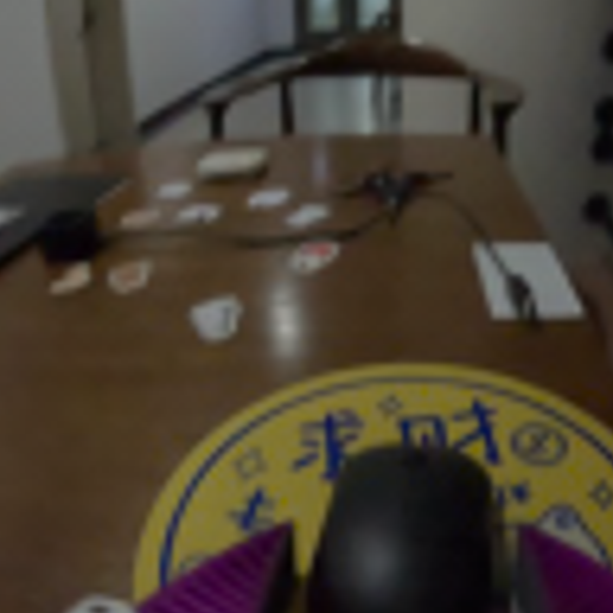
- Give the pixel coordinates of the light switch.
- No light switch in this image
- The spot at pixel 577,533 and the spot at pixel 150,316: which of them is farther from the lens?
- The spot at pixel 150,316
- Need to know if the spot at pixel 137,399 is further from the camera than the spot at pixel 188,296.
- Nope
